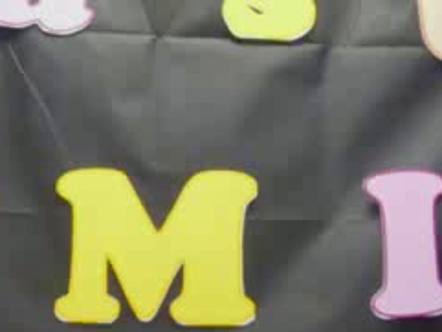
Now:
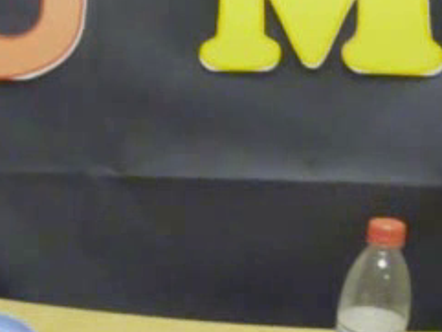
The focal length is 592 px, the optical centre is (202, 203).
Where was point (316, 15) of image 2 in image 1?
[149, 278]
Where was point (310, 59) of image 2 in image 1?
[144, 314]
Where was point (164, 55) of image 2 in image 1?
[25, 306]
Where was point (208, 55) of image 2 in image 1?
[61, 309]
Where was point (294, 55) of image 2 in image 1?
[130, 311]
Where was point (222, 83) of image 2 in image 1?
[73, 330]
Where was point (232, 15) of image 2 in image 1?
[80, 277]
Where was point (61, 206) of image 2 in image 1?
out of view
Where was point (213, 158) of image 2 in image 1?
out of view
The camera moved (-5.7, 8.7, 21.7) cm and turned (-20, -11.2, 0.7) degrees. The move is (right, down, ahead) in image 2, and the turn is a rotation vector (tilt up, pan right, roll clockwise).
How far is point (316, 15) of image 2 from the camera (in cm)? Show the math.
In image 1: (149, 278)
Lens distortion: too large to triangulate
Estimated depth ≈ 78.5 cm
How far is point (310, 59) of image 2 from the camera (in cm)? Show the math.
In image 1: (144, 314)
Lens distortion: too large to triangulate
Estimated depth ≈ 79.9 cm
